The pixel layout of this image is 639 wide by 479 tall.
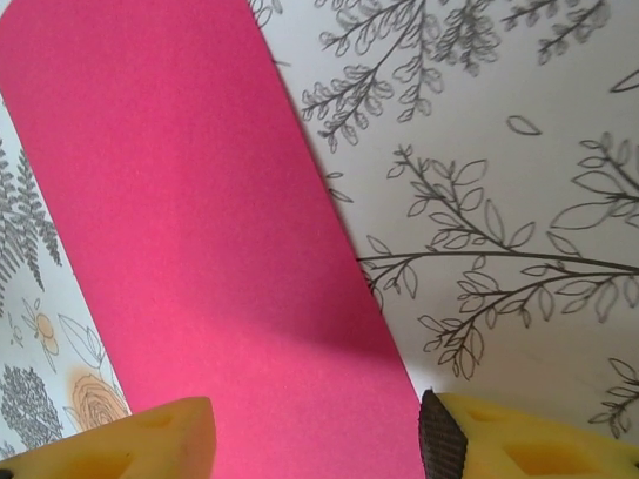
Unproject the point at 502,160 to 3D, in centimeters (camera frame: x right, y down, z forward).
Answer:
(3.2, -1.4, 8.0)

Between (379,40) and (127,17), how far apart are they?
70 mm

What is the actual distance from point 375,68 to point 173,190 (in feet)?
0.209

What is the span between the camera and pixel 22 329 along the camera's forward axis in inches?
7.45

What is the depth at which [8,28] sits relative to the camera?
14.2cm

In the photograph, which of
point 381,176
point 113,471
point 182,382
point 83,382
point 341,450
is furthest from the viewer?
point 83,382

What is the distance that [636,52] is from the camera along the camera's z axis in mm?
67

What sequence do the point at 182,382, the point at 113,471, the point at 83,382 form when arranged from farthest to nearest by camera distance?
the point at 83,382 > the point at 182,382 > the point at 113,471

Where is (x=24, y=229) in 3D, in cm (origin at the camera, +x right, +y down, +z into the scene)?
(-11.0, -0.4, 16.8)

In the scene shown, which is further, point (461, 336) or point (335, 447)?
point (335, 447)

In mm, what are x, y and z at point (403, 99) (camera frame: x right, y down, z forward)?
(16, -26, 86)

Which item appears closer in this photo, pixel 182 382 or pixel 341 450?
pixel 341 450

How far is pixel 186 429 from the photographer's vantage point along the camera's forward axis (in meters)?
0.075

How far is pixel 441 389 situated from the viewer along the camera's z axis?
9.8 centimetres

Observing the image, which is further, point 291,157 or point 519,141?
point 291,157

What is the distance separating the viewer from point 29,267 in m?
0.172

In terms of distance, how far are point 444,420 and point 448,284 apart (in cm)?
2.6

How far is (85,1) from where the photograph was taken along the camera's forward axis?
121 millimetres

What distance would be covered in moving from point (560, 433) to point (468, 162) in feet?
0.155

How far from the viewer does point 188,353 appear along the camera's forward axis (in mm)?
135

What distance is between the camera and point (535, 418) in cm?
7.6

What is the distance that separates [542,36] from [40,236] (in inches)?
6.55

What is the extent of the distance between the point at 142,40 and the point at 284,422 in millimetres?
105
